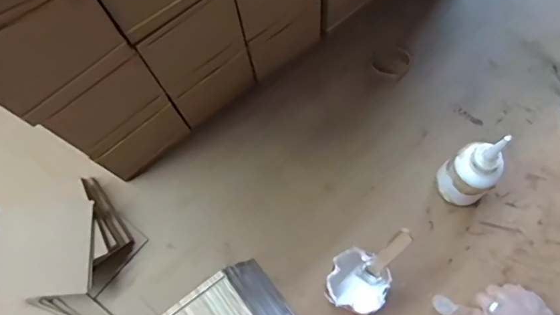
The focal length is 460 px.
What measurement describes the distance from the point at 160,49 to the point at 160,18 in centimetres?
3.9

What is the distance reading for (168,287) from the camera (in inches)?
23.42

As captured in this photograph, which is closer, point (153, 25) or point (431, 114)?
point (153, 25)

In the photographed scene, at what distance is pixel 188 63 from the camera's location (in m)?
0.538

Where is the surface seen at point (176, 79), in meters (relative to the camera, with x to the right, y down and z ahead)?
(-0.119, -0.090, 0.548)

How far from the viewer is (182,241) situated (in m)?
0.616

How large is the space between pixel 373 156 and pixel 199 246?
262mm

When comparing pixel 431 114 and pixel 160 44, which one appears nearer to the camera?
pixel 160 44

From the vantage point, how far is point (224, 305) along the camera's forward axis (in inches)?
20.92

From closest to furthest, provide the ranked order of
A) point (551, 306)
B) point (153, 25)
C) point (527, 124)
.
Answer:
point (153, 25)
point (551, 306)
point (527, 124)

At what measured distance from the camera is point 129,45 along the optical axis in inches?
17.19

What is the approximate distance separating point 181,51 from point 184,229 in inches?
9.31

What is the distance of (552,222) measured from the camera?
1.863 feet

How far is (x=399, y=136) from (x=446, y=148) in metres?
0.064

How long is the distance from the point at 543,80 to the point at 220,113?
0.459m

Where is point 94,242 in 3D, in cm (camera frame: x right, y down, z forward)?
(-22.5, 10.4, 56.9)

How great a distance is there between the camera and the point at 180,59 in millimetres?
523

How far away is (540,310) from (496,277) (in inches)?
2.44

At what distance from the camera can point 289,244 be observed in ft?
1.958

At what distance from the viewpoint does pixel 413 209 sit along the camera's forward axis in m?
0.595

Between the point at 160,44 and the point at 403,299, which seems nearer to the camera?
the point at 160,44

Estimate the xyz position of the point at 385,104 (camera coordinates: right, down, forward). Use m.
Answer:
(0.145, -0.072, 0.632)

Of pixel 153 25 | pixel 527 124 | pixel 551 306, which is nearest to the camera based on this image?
pixel 153 25
